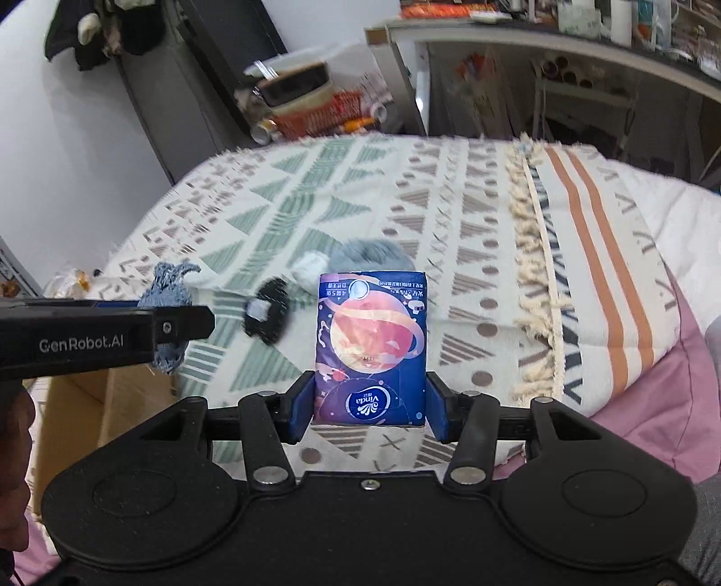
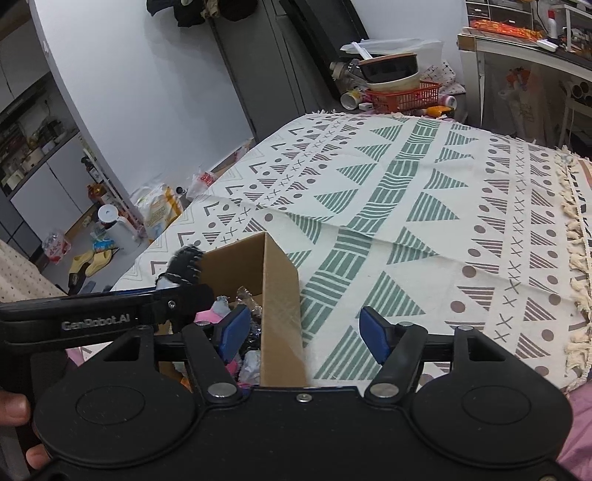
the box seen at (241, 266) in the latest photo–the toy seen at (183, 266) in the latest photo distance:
15.1 centimeters
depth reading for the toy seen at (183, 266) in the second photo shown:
18.4 centimeters
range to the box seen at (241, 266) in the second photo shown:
33.4 centimeters
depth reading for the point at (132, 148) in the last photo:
115.8 centimeters
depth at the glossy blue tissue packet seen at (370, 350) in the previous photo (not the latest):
13.2 centimeters
